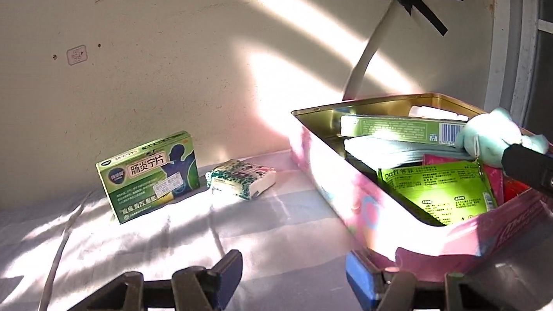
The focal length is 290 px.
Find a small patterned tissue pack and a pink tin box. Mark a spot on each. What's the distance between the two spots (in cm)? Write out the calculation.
Small patterned tissue pack: pixel (242, 180), depth ≈ 33.5 cm
Pink tin box: pixel (332, 175), depth ≈ 29.2 cm
Offset across the image ≈ 9.8 cm
Depth offset = 33.5 - 29.2 = 4.3 cm
Distance = √(offset across the image² + depth offset²) = √(9.8² + 4.3²) = 10.7 cm
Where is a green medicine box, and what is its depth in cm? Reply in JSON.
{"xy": [150, 175], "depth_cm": 31.6}
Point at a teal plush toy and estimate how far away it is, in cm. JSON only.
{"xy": [490, 134], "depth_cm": 23.6}
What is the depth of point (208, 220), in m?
0.311
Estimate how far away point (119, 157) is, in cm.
29.1
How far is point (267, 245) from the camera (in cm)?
27.2
